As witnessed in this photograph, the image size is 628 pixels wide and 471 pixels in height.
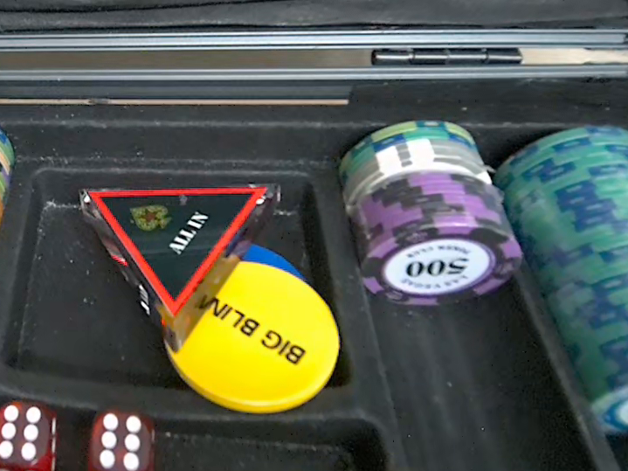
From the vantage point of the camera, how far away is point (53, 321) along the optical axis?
168 millimetres

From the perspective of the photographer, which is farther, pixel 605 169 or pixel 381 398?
pixel 605 169

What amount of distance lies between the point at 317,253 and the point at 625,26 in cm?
11.1

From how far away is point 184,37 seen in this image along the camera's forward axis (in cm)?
18.2

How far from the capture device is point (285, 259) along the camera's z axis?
0.192 metres

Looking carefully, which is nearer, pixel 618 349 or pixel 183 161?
pixel 618 349

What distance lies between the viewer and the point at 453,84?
0.203m

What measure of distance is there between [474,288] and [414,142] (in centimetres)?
4.2

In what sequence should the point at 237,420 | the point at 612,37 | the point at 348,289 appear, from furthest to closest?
the point at 612,37, the point at 348,289, the point at 237,420

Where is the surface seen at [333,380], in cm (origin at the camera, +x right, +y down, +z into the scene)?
(0.3, 3.5, 17.2)

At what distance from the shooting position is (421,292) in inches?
7.66

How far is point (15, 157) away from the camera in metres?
0.178

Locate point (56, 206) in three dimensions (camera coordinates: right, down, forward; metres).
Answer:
(-0.087, -0.008, 0.189)

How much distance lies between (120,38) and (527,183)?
0.413 feet

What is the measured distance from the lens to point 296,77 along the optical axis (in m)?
0.190

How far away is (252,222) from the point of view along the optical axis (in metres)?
0.191

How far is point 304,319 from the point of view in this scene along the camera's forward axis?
6.85 inches

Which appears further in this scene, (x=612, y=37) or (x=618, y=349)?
(x=612, y=37)

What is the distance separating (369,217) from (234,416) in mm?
66

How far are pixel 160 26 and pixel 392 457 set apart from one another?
0.130m

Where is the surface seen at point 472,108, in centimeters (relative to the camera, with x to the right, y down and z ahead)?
(4.5, -3.8, 20.8)

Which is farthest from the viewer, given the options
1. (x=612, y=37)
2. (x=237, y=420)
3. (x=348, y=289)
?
(x=612, y=37)

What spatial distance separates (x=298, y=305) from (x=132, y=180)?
0.066 m
